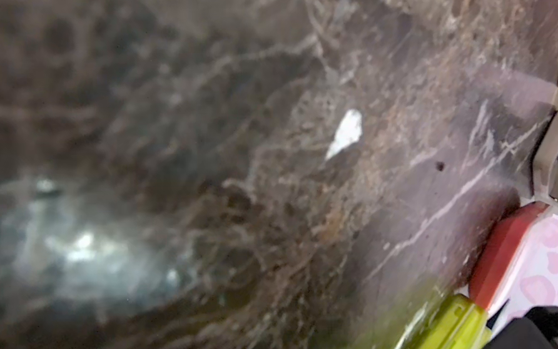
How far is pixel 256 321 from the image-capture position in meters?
0.086

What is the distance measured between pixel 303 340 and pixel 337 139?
2.12 inches

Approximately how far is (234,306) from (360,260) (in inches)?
1.80

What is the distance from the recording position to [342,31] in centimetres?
6.5

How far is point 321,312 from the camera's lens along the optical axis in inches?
4.27

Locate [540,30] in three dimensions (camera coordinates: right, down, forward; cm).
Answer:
(10.2, -5.2, 15.1)

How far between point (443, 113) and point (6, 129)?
0.335 feet

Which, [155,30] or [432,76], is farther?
[432,76]

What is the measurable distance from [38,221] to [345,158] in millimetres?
54

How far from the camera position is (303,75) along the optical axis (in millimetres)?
64

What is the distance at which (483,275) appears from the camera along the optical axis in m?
0.257

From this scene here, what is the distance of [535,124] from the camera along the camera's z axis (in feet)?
0.741

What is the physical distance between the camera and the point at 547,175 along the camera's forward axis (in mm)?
273

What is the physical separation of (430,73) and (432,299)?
14.6 cm

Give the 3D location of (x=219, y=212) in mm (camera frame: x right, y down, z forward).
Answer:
(-8, 5, 64)

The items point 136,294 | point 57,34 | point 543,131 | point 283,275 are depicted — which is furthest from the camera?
point 543,131

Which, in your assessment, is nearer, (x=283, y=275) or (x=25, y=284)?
(x=25, y=284)

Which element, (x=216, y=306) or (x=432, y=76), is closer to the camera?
(x=216, y=306)

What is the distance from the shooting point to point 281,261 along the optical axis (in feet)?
0.271

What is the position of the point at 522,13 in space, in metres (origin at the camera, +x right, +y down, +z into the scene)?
(0.080, -0.049, 0.127)

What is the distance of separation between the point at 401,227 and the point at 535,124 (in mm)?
150

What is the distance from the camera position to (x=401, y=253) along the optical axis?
0.451 ft

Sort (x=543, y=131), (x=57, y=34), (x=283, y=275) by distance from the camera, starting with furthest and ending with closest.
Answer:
(x=543, y=131) > (x=283, y=275) > (x=57, y=34)
